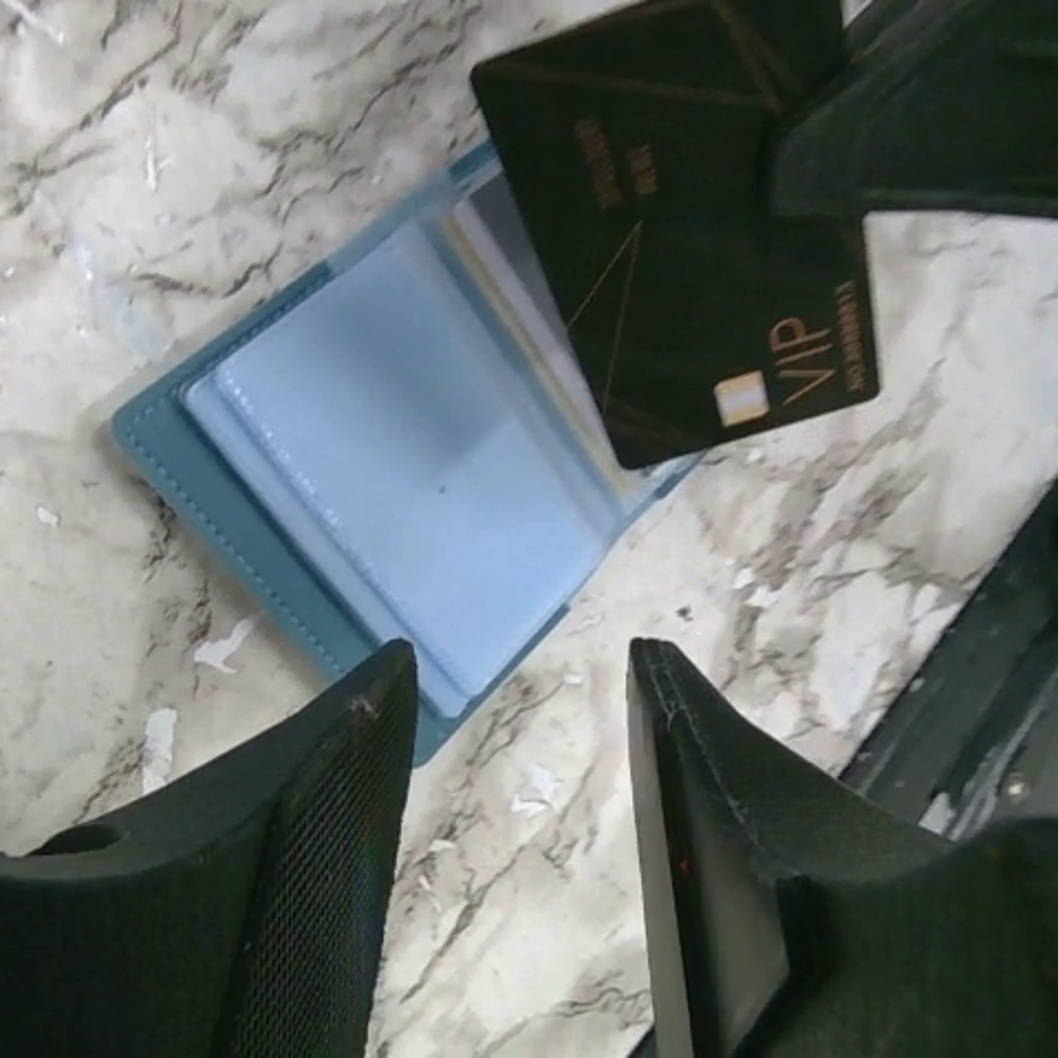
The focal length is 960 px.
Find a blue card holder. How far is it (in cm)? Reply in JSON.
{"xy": [369, 441], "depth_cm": 20.9}
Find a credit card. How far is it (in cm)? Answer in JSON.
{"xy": [713, 296], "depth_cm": 16.4}
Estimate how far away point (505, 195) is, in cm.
23.0
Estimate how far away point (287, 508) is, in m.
0.198
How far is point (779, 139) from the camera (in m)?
0.141
